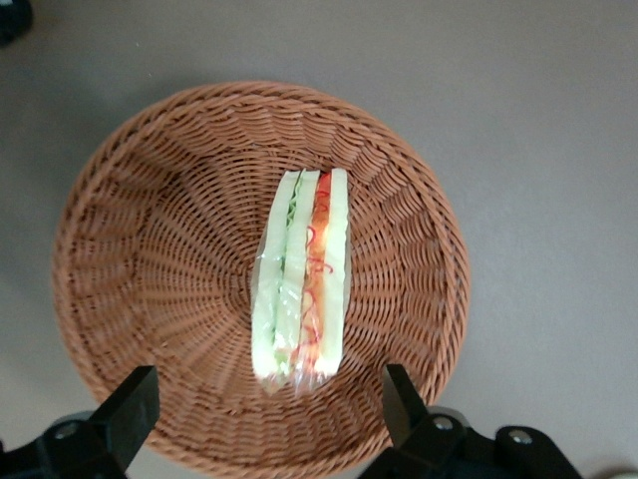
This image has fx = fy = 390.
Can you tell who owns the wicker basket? No, I can't tell who owns it just from the photo.
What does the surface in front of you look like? Plain, smooth and grey
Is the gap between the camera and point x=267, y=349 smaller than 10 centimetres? no
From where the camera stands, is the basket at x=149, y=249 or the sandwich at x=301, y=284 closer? sandwich
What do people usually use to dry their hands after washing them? A towel
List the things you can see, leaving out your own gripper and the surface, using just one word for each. Basket, sandwich
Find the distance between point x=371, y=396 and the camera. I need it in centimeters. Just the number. 29.9
